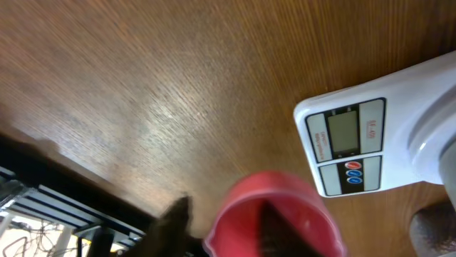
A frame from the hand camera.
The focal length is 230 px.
Moving straight along its axis, the tool tip reaches the level of the scale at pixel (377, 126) after 92 mm.
The lateral move that lines the hand up with the blue MODE button at pixel (353, 180) is 132 mm to the right.
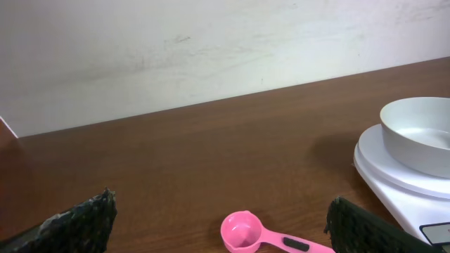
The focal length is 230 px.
Moving straight along its axis, the tool tip reaches the level of the bowl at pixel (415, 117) after 213 mm.
The lateral move that lines the hand up with the pink scoop is 23 mm to the right.
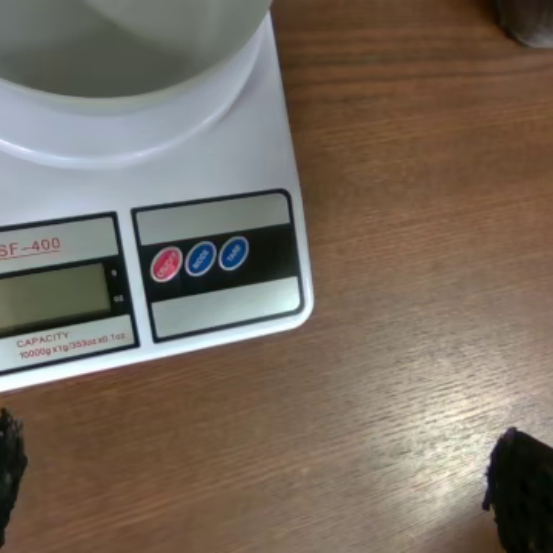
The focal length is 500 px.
Moving straight along its axis, the tool tip reaches the level of the blue MODE button at pixel (200, 255) after 122 mm.
The lateral move that lines the hand up with the blue MODE button at pixel (200, 255) is 27 mm to the left.
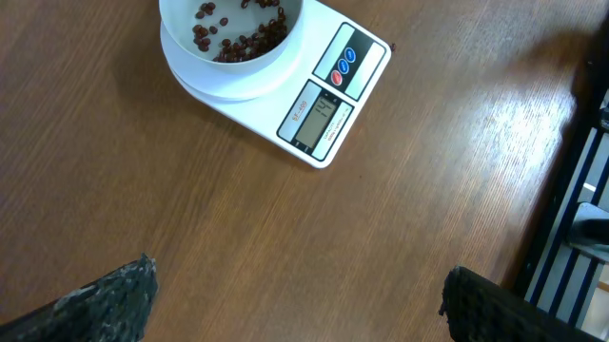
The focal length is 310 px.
Moving straight along its axis, the tool tip reaches the level of the bowl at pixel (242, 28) after 258 mm.
The lateral move that lines the hand up with the scale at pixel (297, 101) is 8 mm to the left.
